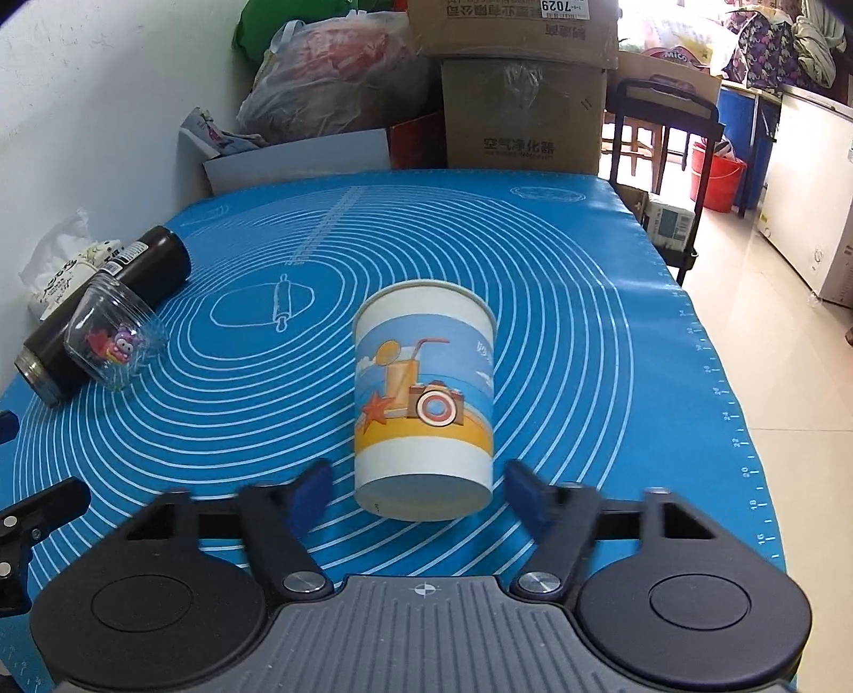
Query: Would a 3.3in slot accommodate the cup at (425, 335) widthwise? (yes/no)
Result: Yes
Query: Distance, the cup at (425, 335) to the dark steel flask at (152, 265)? Reply in plain English.
Result: Looks like 12.0in.
Query: The cup at (425, 335): how long? Reply in plain English.
Result: Probably 3.4in.
Query: camera to the dark steel flask at (152, 265) distance pls
Reply in plain English.
Result: 11.4in from the camera.
